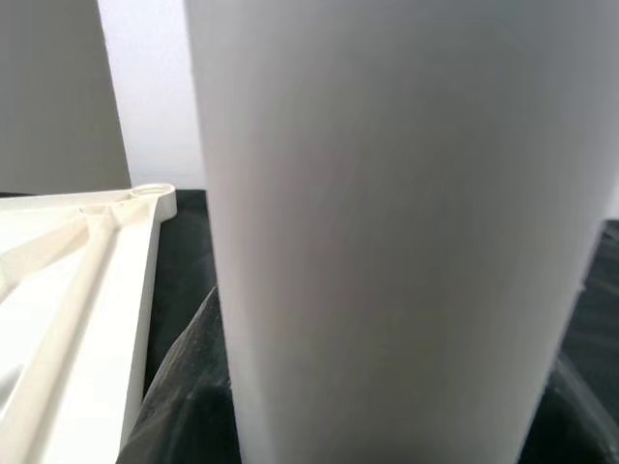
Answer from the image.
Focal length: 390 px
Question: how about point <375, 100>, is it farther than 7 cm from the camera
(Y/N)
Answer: N

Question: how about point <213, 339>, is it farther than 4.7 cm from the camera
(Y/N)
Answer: Y

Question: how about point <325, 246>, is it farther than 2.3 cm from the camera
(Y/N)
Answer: Y

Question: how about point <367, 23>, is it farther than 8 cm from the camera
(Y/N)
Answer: N

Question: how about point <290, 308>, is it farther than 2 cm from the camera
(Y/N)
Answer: Y

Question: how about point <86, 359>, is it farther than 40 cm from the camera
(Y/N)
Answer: N

